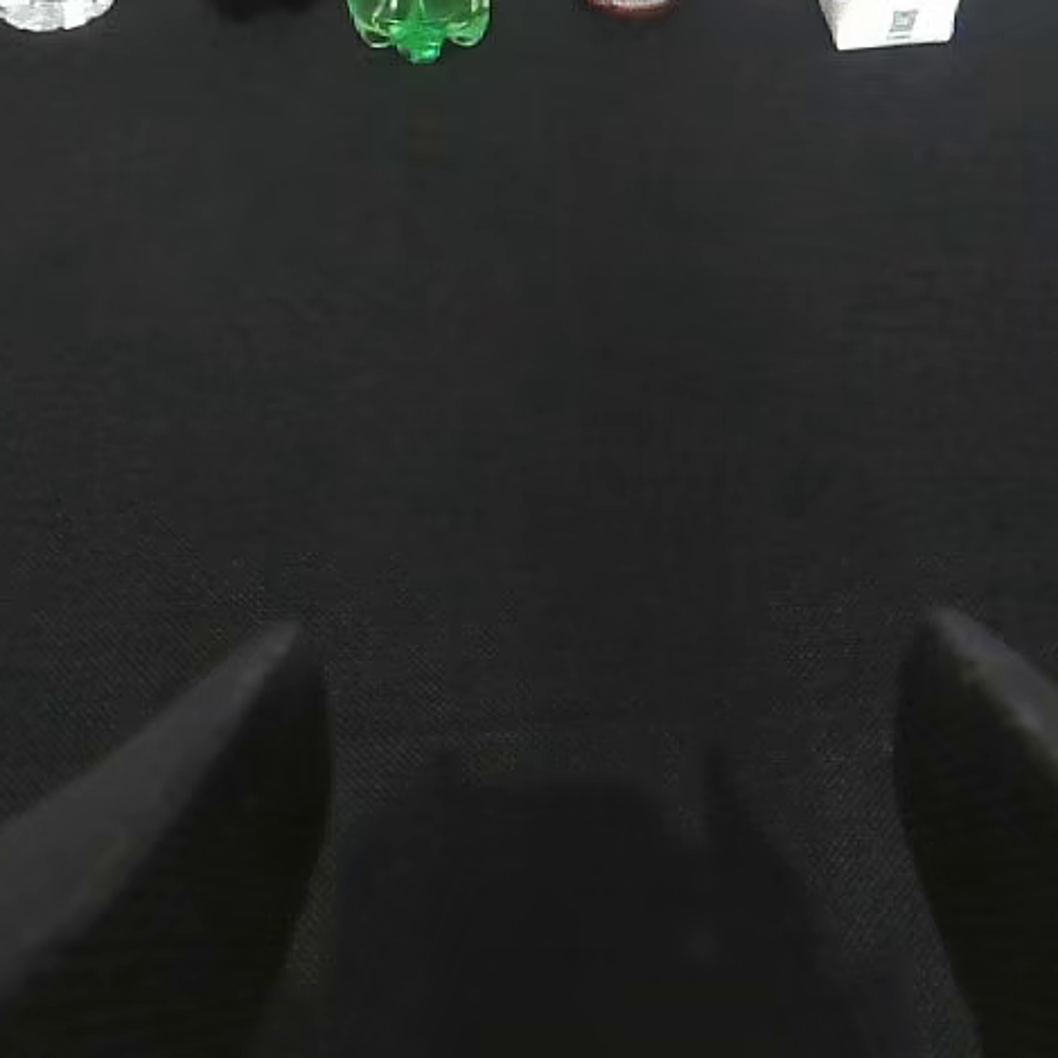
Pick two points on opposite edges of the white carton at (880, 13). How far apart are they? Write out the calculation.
True span ≈ 5.4 cm
Edges: (822, 13), (957, 13)
Span in the image = 957 - 822 = 135 px
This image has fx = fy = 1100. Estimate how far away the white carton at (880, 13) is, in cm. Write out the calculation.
Distance from the camera = focal length · true span / span in the image = 1100 · 5.4 / 135 = 44.0 cm
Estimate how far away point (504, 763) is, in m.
0.274
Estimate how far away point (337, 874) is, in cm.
25.7
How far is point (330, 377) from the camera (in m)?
0.350
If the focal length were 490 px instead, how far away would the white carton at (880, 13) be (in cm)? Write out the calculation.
Distance from the camera = focal length · true span / span in the image = 490 · 5.4 / 135 = 19.6 cm
